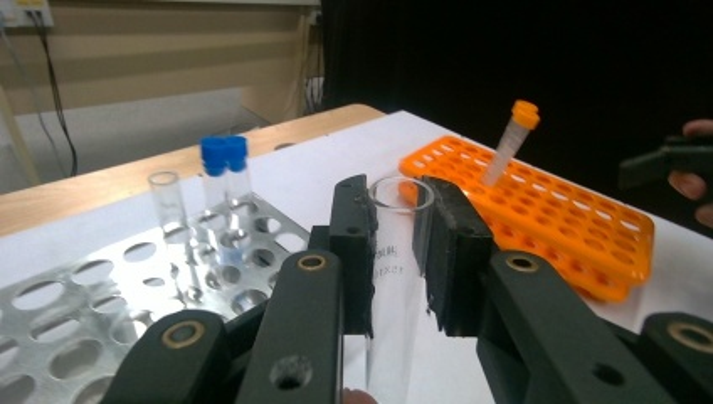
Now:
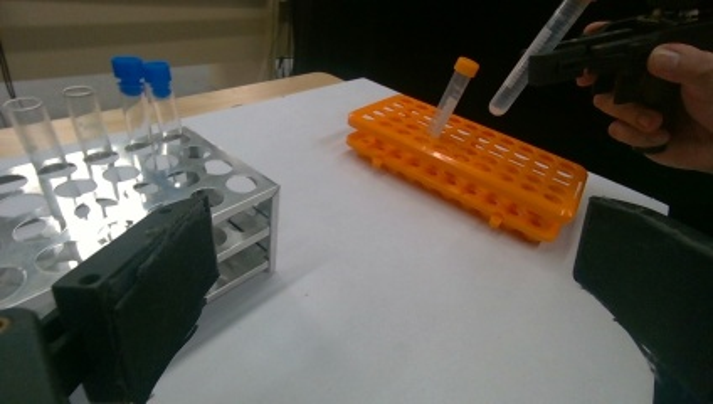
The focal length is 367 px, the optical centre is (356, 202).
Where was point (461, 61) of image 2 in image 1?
[520, 112]
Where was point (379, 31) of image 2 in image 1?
[409, 53]
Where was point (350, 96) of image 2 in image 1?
[393, 132]
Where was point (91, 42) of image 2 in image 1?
[133, 71]
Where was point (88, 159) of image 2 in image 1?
[166, 235]
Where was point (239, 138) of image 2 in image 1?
[290, 184]
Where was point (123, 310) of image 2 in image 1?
on the gripper
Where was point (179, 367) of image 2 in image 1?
out of view
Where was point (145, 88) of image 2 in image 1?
[226, 167]
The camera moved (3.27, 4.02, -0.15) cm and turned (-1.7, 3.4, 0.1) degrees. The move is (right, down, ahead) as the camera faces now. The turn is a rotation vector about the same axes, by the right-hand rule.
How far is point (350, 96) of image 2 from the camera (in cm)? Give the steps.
Match in image 1: (393, 132)
Lens distortion: small
With the camera's turn undone = (393, 132) rotated by (1.7, -3.4, -0.1) degrees = (371, 121)
Disparity in y = 121 - 96 = 25 px
Pixels from centre = 121 - 202 = -81 px
Depth = (focal length · move down - pixels from centre · move ahead) / disparity = (367 · 4.02 - (-81) · (-0.15)) / 25 = (1475.34 - 12.15) / 25 = 1463.19 / 25 = 58.5 cm
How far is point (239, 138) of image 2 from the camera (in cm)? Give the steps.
Match in image 1: (290, 184)
Lens distortion: small
With the camera's turn undone = (290, 184) rotated by (1.7, -3.4, -0.1) degrees = (267, 173)
Disparity in y = 173 - 138 = 35 px
Pixels from centre = 173 - 202 = -29 px
Depth = (focal length · move down - pixels from centre · move ahead) / disparity = (367 · 4.02 - (-29) · (-0.15)) / 35 = (1475.34 - 4.35) / 35 = 1470.99 / 35 = 42.0 cm
